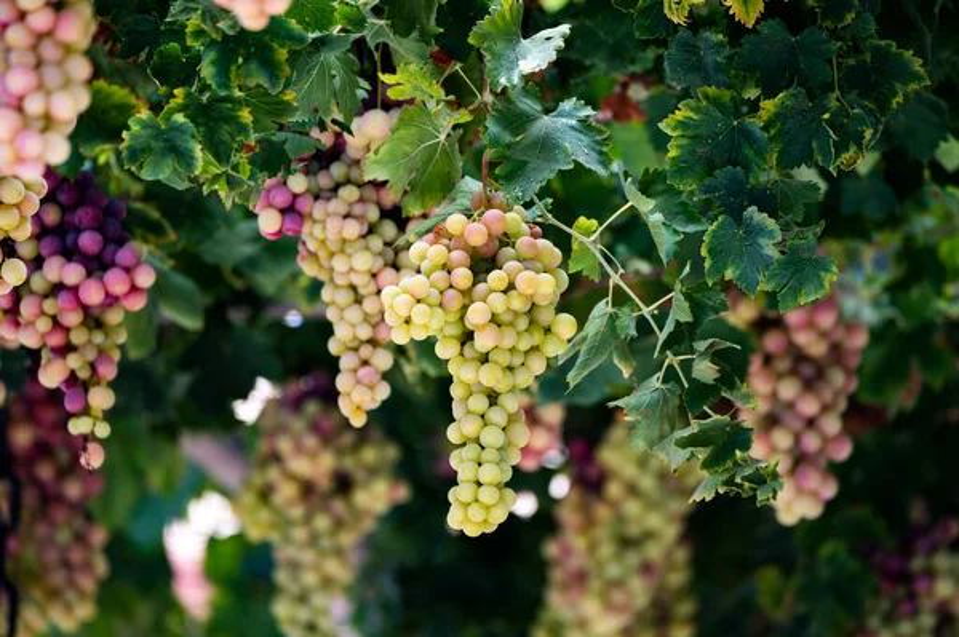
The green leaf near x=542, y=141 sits 5 feet from the camera.
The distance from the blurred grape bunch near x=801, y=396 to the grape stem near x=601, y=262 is 2 feet.
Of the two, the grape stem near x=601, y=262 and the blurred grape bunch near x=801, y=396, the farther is the blurred grape bunch.
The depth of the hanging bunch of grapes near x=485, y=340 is 5 feet.
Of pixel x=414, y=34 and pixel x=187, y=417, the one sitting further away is pixel x=187, y=417.
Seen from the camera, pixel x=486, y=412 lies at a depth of 5 feet.
